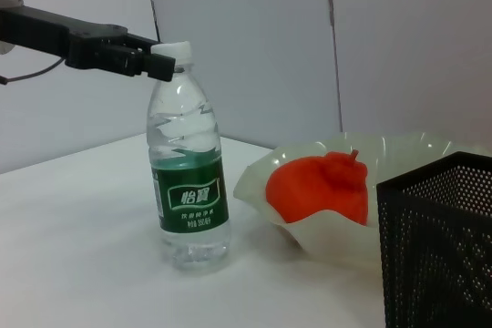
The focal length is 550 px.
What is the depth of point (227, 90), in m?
0.816
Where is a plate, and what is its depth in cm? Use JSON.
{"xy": [319, 223], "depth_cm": 40.2}
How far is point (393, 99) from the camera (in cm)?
56.7
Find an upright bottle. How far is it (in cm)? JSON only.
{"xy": [189, 175], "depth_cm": 43.3}
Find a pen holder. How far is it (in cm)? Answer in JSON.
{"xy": [442, 257], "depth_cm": 27.3}
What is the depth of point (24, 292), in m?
0.468
